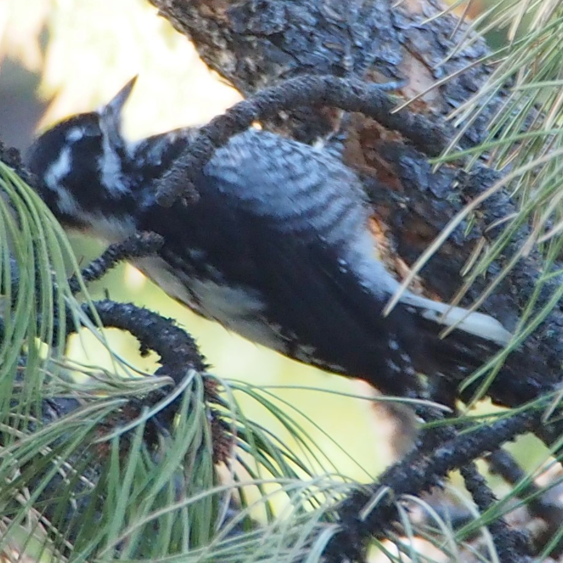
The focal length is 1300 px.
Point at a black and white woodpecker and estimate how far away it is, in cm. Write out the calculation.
Position in the image: (261, 248)
Edges: (44, 132), (481, 360)
Size in pixels = sqrt((481 - 44)^2 + (360 - 132)^2) = 493 px
True size: about 19.0 cm
Depth = focal length * true size / size in pixels = 1300 * 19.0 / 493 = 50.1 cm
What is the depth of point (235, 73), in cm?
45.9
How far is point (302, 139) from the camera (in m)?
0.492
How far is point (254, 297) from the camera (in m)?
0.502
